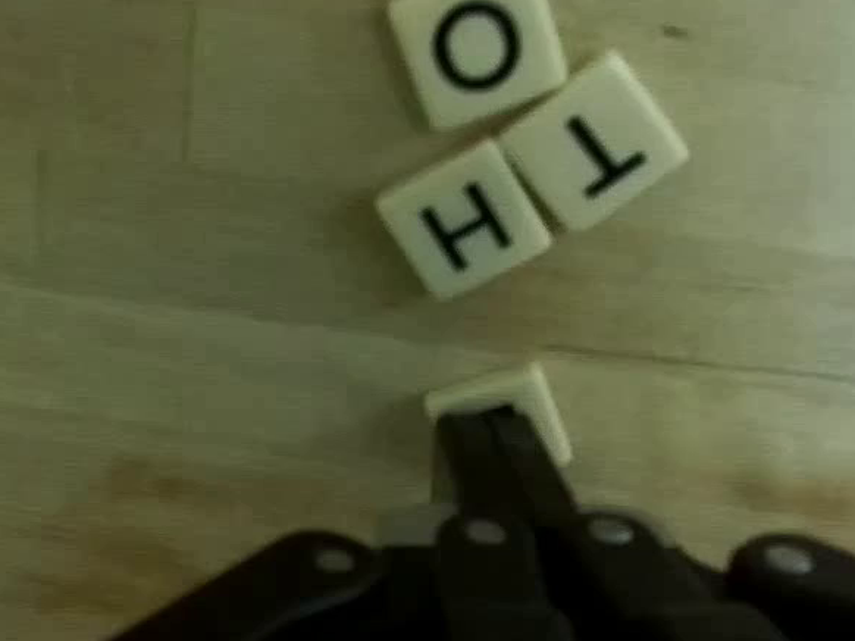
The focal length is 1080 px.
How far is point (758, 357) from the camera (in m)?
0.16
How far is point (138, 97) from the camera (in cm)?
14.9
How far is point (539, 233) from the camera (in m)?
0.15
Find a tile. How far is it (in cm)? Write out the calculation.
Position in the image: (475, 25)
Endpoints: (409, 67), (552, 13)
Apparent size = √((552 − 409)² + (67 − 13)²) = 153 px
True size ≈ 1.9 cm
Distance = focal length × true size ÷ apparent size = 1080 × 1.9 ÷ 153 = 13.4 cm
